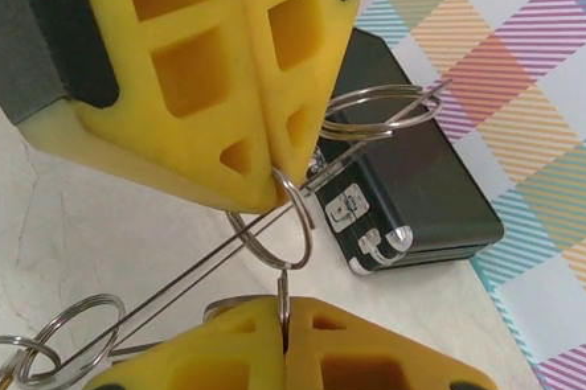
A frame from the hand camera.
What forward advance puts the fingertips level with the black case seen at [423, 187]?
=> 34.4 centimetres
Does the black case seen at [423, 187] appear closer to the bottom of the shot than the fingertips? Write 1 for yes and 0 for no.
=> 0
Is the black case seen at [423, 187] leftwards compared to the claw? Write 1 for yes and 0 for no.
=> 0
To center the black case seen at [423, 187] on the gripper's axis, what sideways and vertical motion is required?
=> right: 13.3 centimetres; down: 18.5 centimetres
